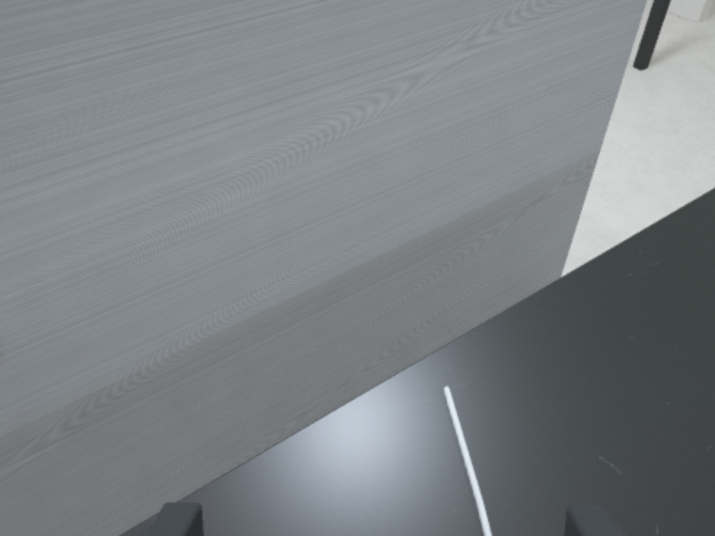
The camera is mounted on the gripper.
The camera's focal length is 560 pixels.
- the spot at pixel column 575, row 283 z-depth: 426 millimetres
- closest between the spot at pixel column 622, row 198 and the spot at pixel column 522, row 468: the spot at pixel column 522, row 468
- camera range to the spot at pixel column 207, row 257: 676 millimetres
